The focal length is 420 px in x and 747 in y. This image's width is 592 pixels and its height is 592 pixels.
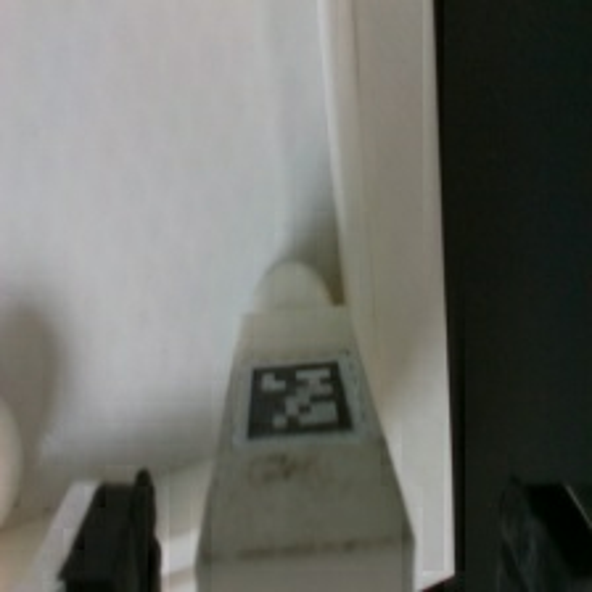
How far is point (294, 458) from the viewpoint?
0.07 meters

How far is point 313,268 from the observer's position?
0.471ft

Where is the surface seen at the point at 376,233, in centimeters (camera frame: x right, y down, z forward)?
(2.2, -0.9, 11.8)

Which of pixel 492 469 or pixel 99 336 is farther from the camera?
pixel 492 469

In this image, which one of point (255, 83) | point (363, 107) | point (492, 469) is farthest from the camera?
point (492, 469)

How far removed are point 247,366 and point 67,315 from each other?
0.08 m

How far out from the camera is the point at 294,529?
0.204 feet

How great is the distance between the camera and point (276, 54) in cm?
13.1

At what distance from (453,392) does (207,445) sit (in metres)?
0.09

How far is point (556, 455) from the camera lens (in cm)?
16.5

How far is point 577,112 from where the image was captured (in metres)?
0.14

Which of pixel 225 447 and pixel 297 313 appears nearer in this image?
pixel 225 447

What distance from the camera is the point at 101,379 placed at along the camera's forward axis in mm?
145

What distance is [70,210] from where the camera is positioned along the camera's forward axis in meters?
0.14

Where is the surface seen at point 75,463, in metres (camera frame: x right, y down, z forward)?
(-0.080, 0.035, 0.150)

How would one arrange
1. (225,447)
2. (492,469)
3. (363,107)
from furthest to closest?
(492,469), (363,107), (225,447)

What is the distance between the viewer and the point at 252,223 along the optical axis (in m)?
0.14

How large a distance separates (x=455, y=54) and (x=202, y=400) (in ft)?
0.36

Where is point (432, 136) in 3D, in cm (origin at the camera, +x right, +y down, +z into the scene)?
(3.6, -2.4, 11.4)

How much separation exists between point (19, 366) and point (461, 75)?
15.8 centimetres

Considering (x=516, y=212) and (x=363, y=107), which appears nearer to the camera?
(x=363, y=107)

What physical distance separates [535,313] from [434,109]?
0.236 ft
